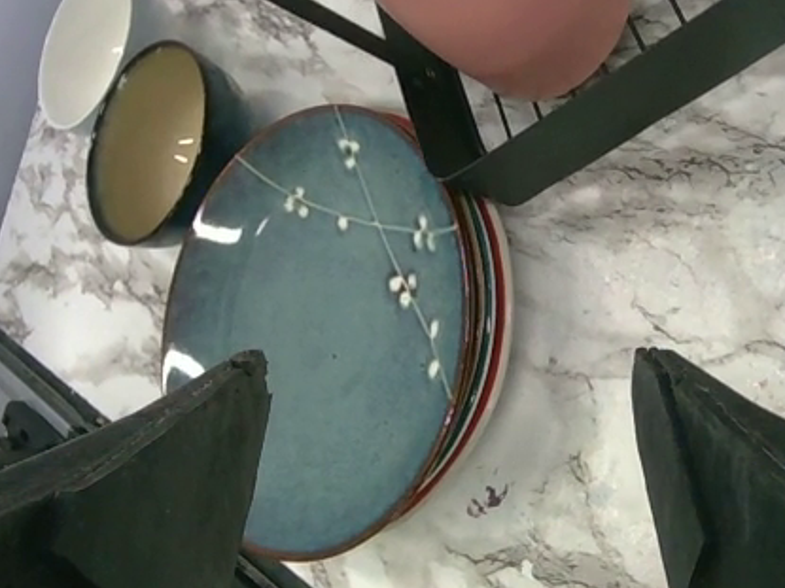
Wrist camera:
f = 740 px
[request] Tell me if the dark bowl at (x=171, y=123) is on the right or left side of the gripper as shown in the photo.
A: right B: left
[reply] B
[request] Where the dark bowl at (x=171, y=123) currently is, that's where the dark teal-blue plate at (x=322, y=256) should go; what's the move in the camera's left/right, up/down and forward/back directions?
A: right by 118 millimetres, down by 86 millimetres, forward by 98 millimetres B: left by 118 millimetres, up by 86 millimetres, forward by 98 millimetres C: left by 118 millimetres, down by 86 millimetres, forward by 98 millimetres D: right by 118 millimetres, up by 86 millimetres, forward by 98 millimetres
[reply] B
